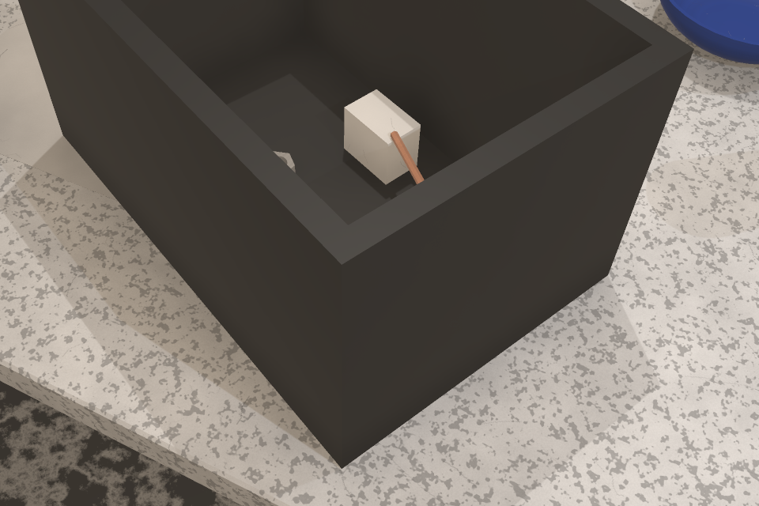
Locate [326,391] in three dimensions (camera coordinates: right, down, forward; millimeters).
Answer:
(-24, 64, 421)

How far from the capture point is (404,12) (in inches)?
21.89

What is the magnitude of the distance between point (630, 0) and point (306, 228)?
1.553 ft

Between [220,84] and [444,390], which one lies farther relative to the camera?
[220,84]

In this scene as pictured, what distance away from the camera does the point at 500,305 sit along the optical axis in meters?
0.46

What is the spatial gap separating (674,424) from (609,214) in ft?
0.38

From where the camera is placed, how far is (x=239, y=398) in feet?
1.60

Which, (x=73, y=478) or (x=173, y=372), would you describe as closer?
(x=173, y=372)

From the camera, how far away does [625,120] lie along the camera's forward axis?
1.358 ft

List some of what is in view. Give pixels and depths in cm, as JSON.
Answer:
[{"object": "block", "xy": [375, 137], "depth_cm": 56.0}]

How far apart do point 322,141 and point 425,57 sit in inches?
3.57

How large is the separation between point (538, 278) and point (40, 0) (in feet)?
0.98

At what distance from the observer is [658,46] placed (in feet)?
1.35

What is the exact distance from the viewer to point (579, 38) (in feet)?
1.47

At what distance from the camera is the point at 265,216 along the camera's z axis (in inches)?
14.54

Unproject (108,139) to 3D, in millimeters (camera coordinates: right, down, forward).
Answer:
(-151, -63, 511)

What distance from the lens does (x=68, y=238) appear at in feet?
1.80
